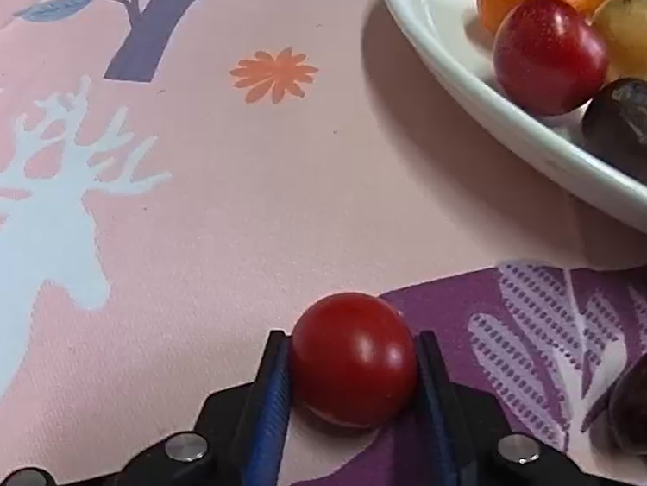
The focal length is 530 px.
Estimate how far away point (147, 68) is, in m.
0.203
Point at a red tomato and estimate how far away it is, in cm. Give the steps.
Location: (348, 354)
Edge pixels: (291, 367), (415, 357)
Size in the image = sqrt((415 - 291)**2 + (367 - 357)**2) = 124 px
Physical size ~ 2.6 cm
Distance from the camera = focal length * physical size / size in the image = 530 * 2.6 / 124 = 11.1 cm
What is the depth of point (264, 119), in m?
0.183
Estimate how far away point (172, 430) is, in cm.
11.6
